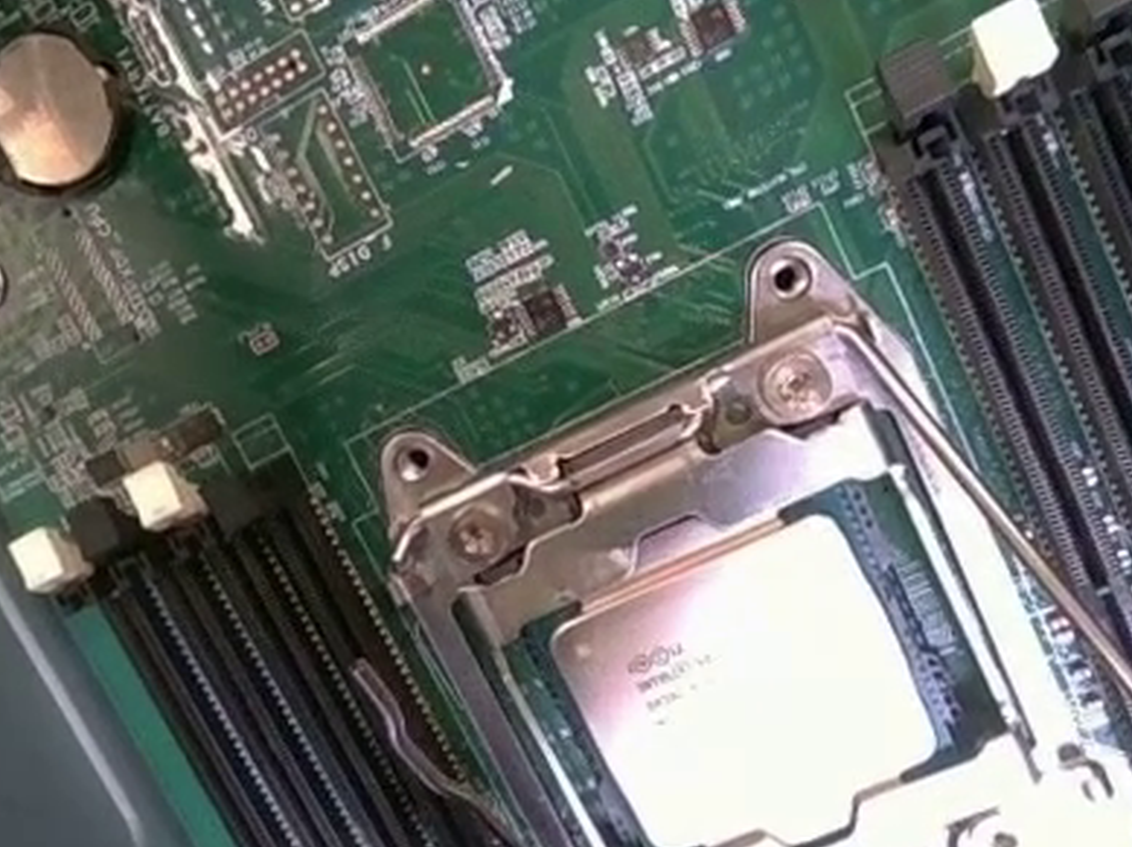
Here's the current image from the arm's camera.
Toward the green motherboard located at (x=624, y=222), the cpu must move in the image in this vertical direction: up.
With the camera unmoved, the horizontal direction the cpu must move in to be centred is left.
